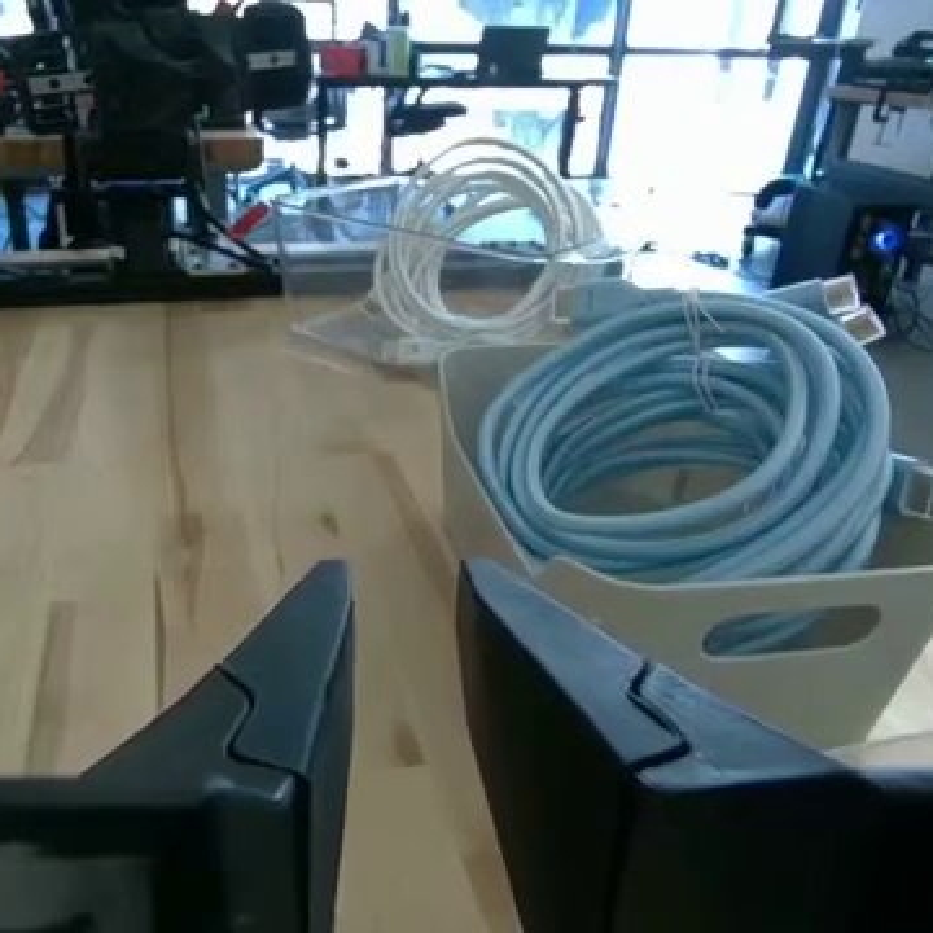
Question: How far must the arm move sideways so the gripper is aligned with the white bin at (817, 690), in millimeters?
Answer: 140 mm to the right

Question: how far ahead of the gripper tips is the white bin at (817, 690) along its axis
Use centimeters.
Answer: approx. 12.9 cm

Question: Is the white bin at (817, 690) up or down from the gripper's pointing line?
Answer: down

